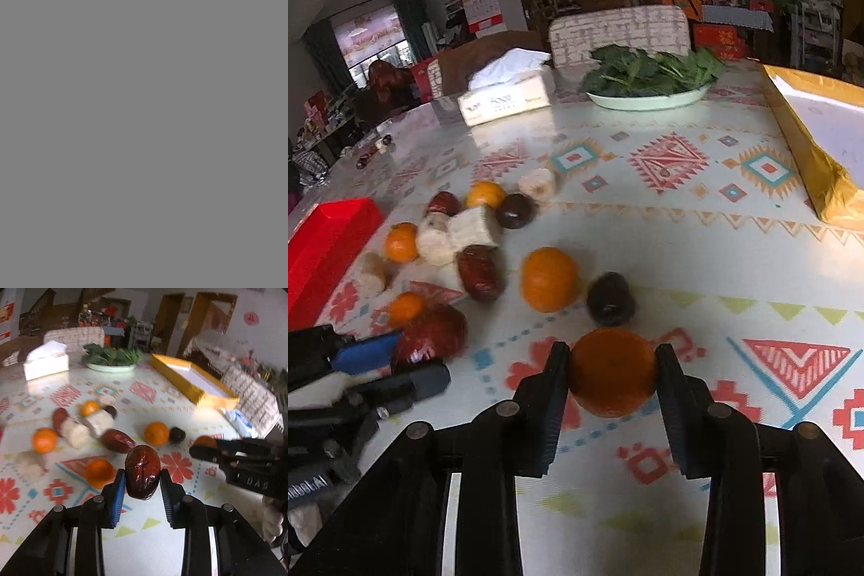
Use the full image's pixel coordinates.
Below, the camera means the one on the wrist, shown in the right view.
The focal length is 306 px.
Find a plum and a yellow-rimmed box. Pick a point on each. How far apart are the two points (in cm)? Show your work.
Plum: pixel (610, 297), depth: about 15.0 cm
Yellow-rimmed box: pixel (834, 188), depth: about 15.9 cm
Offset across the image: about 16.5 cm
Depth offset = 15.9 - 15.0 = 0.9 cm
Total distance = sqrt(offset across the image^2 + depth offset^2) = sqrt(16.5^2 + 0.9^2) = 16.5 cm
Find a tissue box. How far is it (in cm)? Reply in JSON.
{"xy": [507, 96], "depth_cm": 37.9}
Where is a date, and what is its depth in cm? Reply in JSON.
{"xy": [480, 272], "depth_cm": 17.6}
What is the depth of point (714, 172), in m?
0.24
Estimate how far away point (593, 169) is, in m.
0.27
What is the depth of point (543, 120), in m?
0.37
